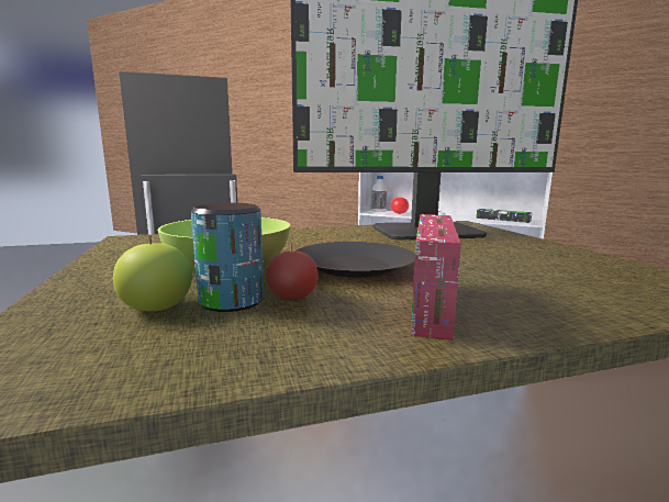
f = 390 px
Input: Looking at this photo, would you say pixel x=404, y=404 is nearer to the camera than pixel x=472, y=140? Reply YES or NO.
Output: YES
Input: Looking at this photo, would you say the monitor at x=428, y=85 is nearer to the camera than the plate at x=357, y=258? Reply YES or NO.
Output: NO
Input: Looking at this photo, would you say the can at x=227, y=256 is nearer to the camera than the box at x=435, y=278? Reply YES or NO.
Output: NO
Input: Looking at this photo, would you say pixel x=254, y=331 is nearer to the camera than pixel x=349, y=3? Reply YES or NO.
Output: YES
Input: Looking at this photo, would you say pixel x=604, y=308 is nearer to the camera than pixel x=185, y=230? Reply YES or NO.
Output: YES
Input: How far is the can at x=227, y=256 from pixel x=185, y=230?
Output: 23.4 cm
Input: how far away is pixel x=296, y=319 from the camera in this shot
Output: 39.9 cm
